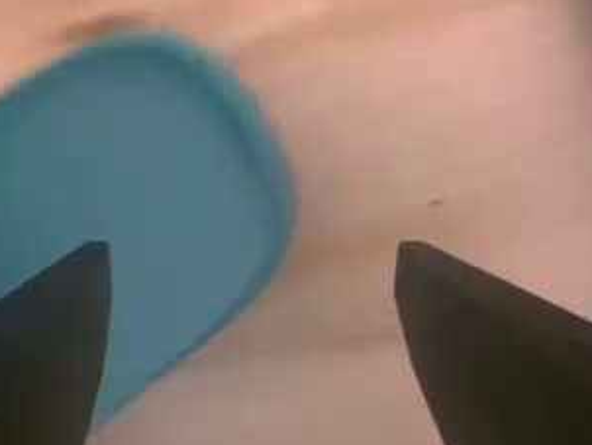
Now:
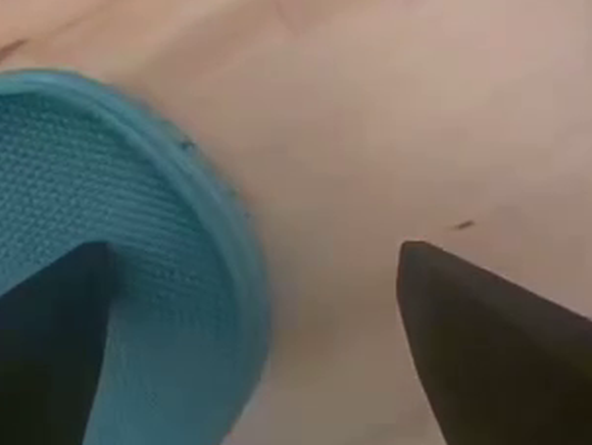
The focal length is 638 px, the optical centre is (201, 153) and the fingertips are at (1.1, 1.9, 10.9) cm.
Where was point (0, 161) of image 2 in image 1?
[120, 100]
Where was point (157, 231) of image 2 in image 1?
[221, 169]
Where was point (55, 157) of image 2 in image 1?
[161, 103]
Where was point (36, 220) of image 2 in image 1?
[138, 146]
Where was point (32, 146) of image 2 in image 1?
[145, 93]
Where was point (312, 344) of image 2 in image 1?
[312, 275]
